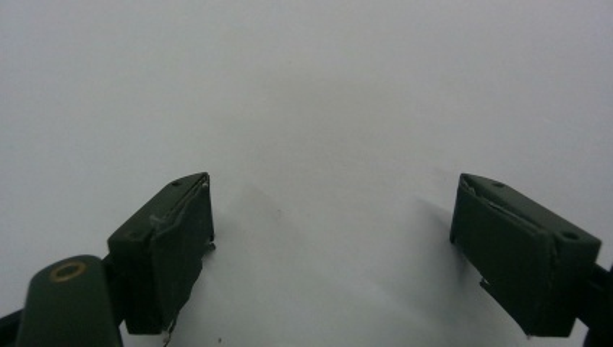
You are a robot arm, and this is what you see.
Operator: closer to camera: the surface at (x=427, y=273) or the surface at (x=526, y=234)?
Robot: surface at (x=526, y=234)
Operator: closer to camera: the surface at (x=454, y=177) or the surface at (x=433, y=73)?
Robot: surface at (x=454, y=177)
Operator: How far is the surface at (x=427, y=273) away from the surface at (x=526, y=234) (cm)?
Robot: 4.6
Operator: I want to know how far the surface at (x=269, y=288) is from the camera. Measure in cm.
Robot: 9.9
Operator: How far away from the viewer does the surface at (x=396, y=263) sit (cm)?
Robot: 10.6
